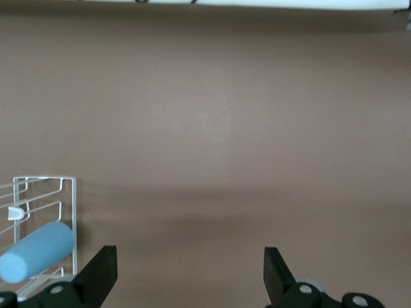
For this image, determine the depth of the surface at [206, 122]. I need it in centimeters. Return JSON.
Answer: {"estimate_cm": 54.9}
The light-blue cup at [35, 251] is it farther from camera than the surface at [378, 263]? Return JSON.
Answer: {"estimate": false}
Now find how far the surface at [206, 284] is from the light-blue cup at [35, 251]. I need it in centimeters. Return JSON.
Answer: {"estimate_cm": 35.3}
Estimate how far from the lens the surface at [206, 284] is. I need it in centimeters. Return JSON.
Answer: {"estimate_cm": 56.6}
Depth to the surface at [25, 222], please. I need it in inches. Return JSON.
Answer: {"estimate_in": 21.9}
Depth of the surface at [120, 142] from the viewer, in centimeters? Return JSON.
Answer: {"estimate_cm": 55.0}
